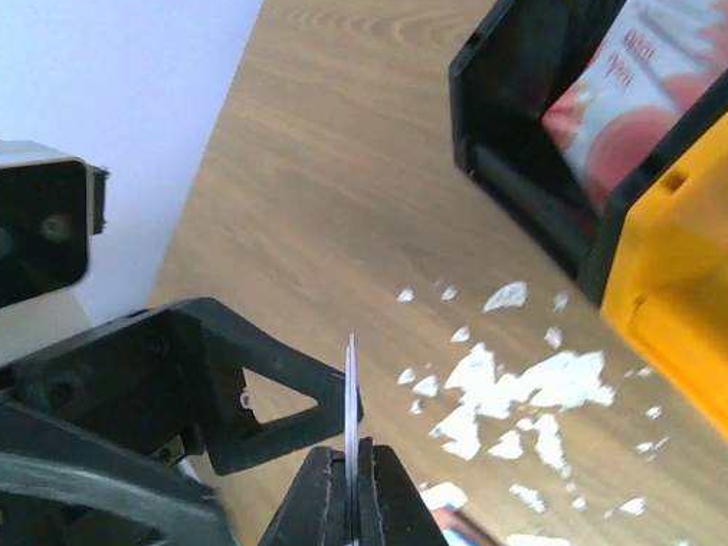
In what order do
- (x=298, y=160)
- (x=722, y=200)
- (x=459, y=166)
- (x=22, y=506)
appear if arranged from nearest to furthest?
(x=22, y=506), (x=722, y=200), (x=459, y=166), (x=298, y=160)

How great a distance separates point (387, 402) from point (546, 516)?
0.388 ft

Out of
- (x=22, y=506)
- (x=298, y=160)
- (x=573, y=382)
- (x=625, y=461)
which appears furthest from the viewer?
(x=298, y=160)

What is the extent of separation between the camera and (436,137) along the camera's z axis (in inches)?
14.86

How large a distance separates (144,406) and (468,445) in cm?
18.6

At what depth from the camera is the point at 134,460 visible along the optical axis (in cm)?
12.3

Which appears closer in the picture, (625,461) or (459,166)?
(625,461)

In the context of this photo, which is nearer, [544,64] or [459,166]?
[544,64]

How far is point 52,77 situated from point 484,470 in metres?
0.528

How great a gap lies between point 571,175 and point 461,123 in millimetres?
62

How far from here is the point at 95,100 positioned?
568mm

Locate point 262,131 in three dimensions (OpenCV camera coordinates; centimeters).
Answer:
(-9.7, -13.4, 53.5)

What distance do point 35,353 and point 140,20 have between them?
0.501 m

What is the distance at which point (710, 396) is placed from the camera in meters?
0.207

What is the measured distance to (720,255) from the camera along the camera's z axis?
0.760 ft

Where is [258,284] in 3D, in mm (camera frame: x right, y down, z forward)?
(-92, 10, 488)

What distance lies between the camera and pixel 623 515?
0.819ft

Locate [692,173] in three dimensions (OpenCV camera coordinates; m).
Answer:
(0.107, -0.032, 0.185)

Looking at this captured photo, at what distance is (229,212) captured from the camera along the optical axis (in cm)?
54.8

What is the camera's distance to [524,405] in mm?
294

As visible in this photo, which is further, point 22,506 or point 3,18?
point 3,18

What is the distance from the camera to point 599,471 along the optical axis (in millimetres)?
261

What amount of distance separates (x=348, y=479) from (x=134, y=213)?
0.622 metres
